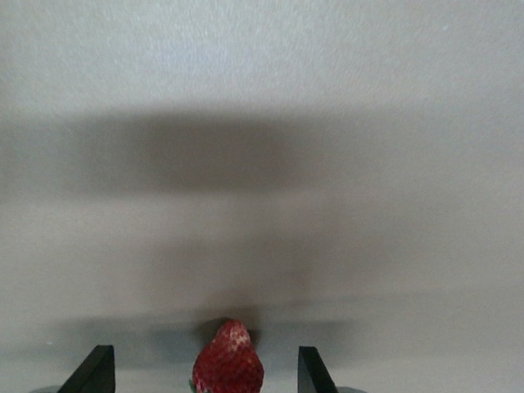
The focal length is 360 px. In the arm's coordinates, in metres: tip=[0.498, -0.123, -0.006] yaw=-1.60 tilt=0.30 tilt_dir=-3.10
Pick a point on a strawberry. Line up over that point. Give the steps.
Strawberry: pixel (227, 381)
Going straight down, the gripper lands at: (206, 358)
Offset right in the picture ~ 0.010 m
Offset up in the picture ~ 0.011 m, ignoring height (the point only appears below the landing spot because of the viewpoint)
Picture right, in the arm's axes = (cos(yaw), sin(yaw)) = (cos(-1.60), sin(-1.60)) = (-0.029, -1.000)
Picture up, in the arm's axes = (-sin(yaw), cos(yaw)) = (1.000, -0.029)
Move = offset right * picture right + offset up * picture up = 0.010 * (-0.029, -1.000) + 0.011 * (1.000, -0.029) = (0.011, -0.010) m
Target = tip + move = (0.498, -0.123) + (0.011, -0.010) = (0.509, -0.133) m
Distance to move = sqrt(0.011**2 + (-0.010)**2) = 0.015 m
Already lined up (within 0.02 m)? 0.015 < 0.02, so yes
